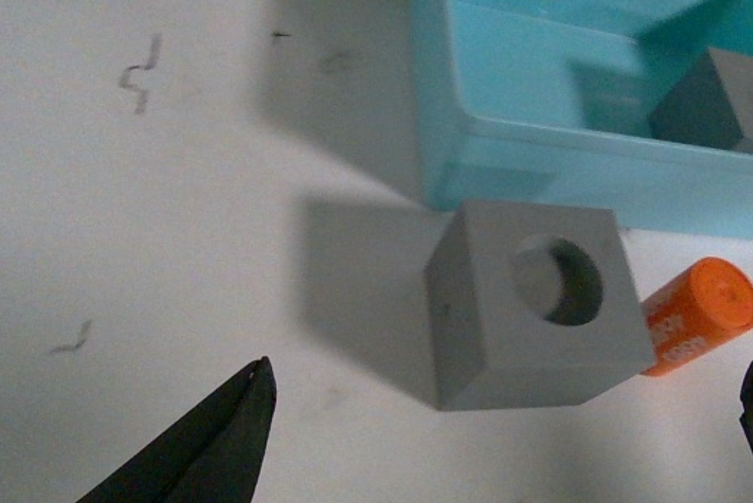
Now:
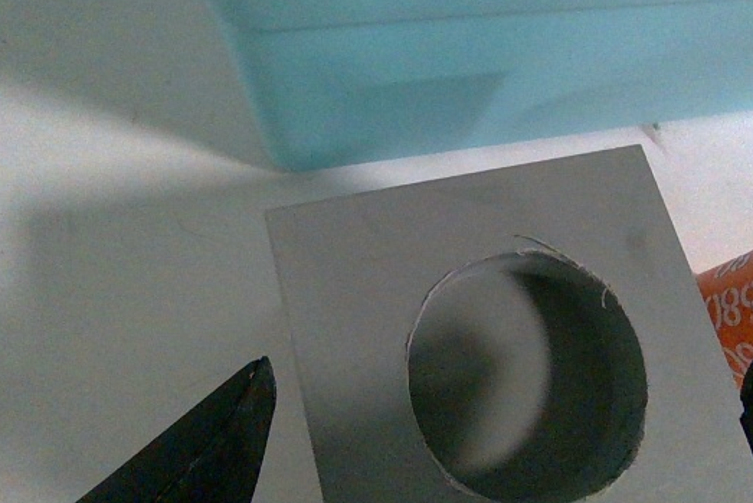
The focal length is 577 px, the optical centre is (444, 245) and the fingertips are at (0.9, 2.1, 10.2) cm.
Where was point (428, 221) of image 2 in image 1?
[523, 217]
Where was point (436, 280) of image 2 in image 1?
[524, 236]
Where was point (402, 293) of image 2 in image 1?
[511, 237]
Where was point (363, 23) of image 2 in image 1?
[506, 139]
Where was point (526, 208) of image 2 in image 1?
[562, 221]
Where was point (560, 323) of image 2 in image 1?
[567, 275]
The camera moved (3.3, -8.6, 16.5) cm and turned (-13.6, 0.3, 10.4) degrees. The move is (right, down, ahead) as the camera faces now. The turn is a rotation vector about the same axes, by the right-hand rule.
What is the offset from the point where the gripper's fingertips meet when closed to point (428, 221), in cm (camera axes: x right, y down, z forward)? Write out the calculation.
Match in image 1: (523, 217)
Lens distortion: small
Corrected for the turn = (523, 217) rotated by (13.6, -0.3, -10.4) degrees = (504, 62)
Shift in y = 62 - 221 = -159 px
Pixels from centre = 62 - 245 = -183 px
Depth = (focal length · move down - pixels from centre · move ahead) / shift = (577 · (-8.6) - (-183) · 16.5) / (-159) = (-4962.2 - (-3019.5)) / (-159) = -1942.7 / (-159) = 12.2 cm
Right of the camera = (x - centre x) · depth / focal length = (428 - 444) · 12.2 / 577 = -0.3 cm
Down from the camera = (y - centre y) · depth / focal length = (221 - 245) · 12.2 / 577 = -0.5 cm
Offset = (right, down, depth) - fingertips = (-0.3, -0.5, 12.2) - (0.9, 2.1, 10.2) = (-1.2, -2.6, 2.0) cm
Is that point where the fingertips would close? no
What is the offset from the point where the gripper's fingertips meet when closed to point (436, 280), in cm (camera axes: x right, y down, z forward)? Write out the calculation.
Match in image 1: (524, 236)
Lens distortion: small
Corrected for the turn = (524, 236) rotated by (13.6, -0.3, -10.4) degrees = (508, 82)
Shift in y = 82 - 280 = -198 px
Pixels from centre = 82 - 245 = -163 px
Depth = (focal length · move down - pixels from centre · move ahead) / shift = (577 · (-8.6) - (-163) · 16.5) / (-198) = (-4962.2 - (-2689.5)) / (-198) = -2272.7 / (-198) = 11.5 cm
Right of the camera = (x - centre x) · depth / focal length = (436 - 444) · 11.5 / 577 = -0.2 cm
Down from the camera = (y - centre y) · depth / focal length = (280 - 245) · 11.5 / 577 = 0.7 cm
Offset = (right, down, depth) - fingertips = (-0.2, 0.7, 11.5) - (0.9, 2.1, 10.2) = (-1.1, -1.4, 1.3) cm
Is that point where the fingertips would close? no
